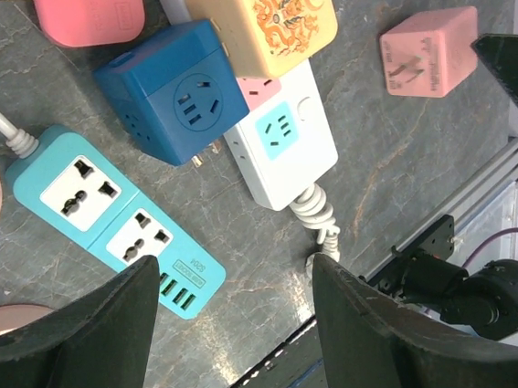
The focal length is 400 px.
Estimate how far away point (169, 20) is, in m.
0.25
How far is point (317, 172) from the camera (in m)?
0.33
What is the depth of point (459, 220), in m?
0.57
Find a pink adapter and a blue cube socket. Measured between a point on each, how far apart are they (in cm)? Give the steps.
Pink adapter: pixel (86, 19), depth ≈ 21.3 cm
Blue cube socket: pixel (169, 86), depth ≈ 20.5 cm
Difference in the image plane ≈ 6.1 cm
Depth difference = 21.3 − 20.5 = 0.8 cm
Distance = √(difference in the image plane² + depth difference²) = √(6.1² + 0.8²) = 6.2 cm
